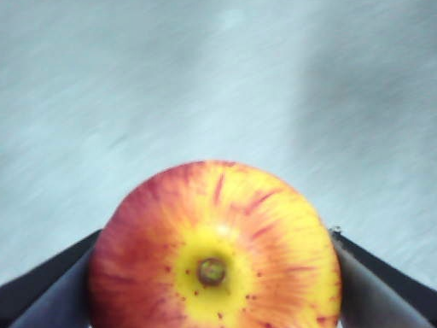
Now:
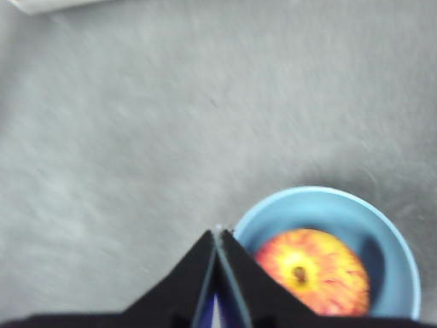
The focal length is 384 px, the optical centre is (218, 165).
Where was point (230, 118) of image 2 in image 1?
[142, 165]
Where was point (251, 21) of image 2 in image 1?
[182, 37]
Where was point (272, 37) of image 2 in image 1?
[206, 69]
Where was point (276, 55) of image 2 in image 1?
[207, 98]
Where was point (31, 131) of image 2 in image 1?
out of view
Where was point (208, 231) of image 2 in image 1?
on the gripper
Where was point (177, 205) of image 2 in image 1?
hidden
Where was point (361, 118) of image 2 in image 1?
hidden
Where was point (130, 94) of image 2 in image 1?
[12, 93]
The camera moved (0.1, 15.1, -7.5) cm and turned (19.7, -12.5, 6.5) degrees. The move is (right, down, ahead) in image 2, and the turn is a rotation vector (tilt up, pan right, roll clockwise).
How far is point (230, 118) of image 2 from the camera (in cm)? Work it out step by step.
In image 1: (142, 165)
Lens distortion: small
With the camera's turn undone = (142, 165) rotated by (-19.7, 12.5, -6.5) degrees = (234, 306)
Disparity in y = 306 − 118 = 188 px
Pixels from centre = 306 − 165 = 141 px
Depth = (focal length × move down − pixels from centre × move ahead) / disparity = (384 × 15.1 − 141 × (-7.5)) / 188 = (5798.4 − (-1057.5)) / 188 = 6855.9 / 188 = 36.5 cm
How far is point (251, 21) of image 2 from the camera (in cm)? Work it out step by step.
In image 1: (182, 37)
Lens distortion: small
With the camera's turn undone = (182, 37) rotated by (-19.7, 12.5, -6.5) degrees = (260, 174)
Disparity in y = 174 − 21 = 153 px
Pixels from centre = 174 − 165 = 9 px
Depth = (focal length × move down − pixels from centre × move ahead) / disparity = (384 × 15.1 − 9 × (-7.5)) / 153 = (5798.4 − (-67.5)) / 153 = 5865.9 / 153 = 38.3 cm
